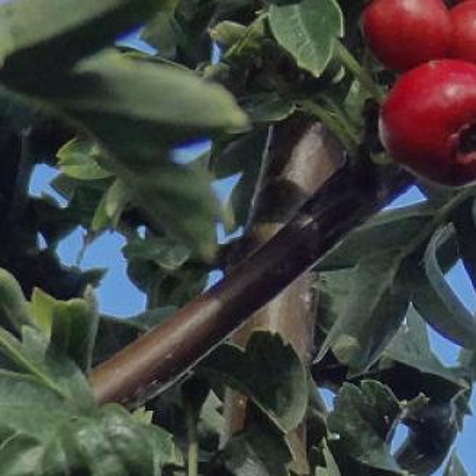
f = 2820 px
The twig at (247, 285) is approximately 0.4 cm in width.
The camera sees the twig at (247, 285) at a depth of 25.7 cm.
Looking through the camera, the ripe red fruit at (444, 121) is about 24.6 cm away.
